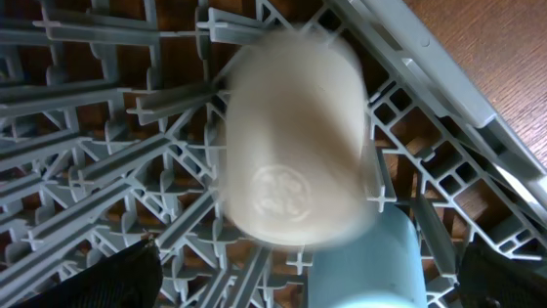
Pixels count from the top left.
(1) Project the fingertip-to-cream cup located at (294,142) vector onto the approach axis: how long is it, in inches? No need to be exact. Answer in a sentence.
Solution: Counting only the direction the gripper points, the cream cup located at (294,142) is ahead of the jaw tips by 2 in.
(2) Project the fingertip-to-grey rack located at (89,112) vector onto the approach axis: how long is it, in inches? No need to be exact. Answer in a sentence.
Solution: Counting only the direction the gripper points, the grey rack located at (89,112) is ahead of the jaw tips by 6 in.
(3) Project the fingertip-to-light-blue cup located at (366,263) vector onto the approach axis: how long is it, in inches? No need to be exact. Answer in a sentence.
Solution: Counting only the direction the gripper points, the light-blue cup located at (366,263) is ahead of the jaw tips by 2 in.
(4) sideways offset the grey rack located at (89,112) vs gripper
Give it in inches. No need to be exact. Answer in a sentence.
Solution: The off-center distance of the grey rack located at (89,112) from the gripper centerline is 7 in left.
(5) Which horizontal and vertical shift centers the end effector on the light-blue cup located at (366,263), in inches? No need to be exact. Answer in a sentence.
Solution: Before approaching the light-blue cup located at (366,263), the arm must first move 1 in right and 2 in down.
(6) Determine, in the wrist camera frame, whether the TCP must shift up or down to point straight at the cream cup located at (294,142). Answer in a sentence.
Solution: To face the cream cup located at (294,142) head-on, the arm should shift in its camera frame up.
